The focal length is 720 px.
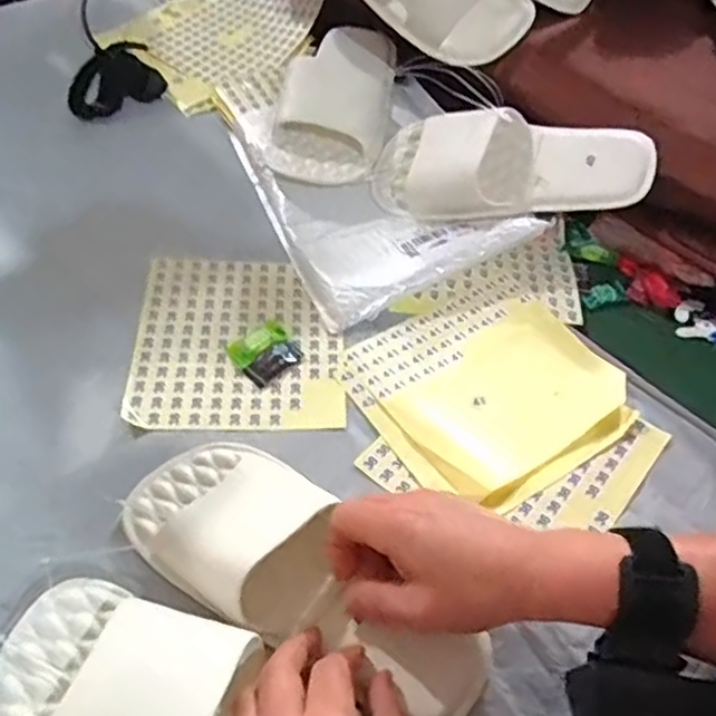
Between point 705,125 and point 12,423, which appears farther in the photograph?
point 705,125

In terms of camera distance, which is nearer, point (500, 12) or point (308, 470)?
point (308, 470)

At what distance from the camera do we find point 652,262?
62.4 centimetres

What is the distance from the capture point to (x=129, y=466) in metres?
0.478

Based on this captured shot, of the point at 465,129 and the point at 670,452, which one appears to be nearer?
the point at 670,452

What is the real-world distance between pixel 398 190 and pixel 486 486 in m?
0.298

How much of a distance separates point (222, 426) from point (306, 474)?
7.2 centimetres

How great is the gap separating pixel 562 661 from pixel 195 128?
584 mm

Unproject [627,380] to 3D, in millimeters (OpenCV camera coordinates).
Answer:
(204, 17, 544)

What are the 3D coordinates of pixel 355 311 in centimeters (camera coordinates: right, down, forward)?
(-0.2, -3.7, 57.0)

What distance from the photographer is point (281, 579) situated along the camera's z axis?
0.426 m

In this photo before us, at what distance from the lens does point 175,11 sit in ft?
2.816

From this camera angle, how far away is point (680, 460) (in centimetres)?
51.0

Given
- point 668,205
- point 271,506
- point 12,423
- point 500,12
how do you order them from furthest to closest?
1. point 500,12
2. point 668,205
3. point 12,423
4. point 271,506

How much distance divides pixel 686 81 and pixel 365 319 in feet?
1.193

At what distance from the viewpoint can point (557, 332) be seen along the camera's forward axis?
574 mm

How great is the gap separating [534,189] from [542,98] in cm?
10.9

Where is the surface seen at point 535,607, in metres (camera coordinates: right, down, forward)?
(0.089, 0.124, 0.359)

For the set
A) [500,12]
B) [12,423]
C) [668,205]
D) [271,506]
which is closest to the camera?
[271,506]

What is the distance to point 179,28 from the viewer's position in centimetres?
83.4

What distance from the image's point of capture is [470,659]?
1.349 feet

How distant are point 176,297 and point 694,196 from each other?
16.69 inches

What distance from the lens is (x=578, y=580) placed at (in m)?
0.359
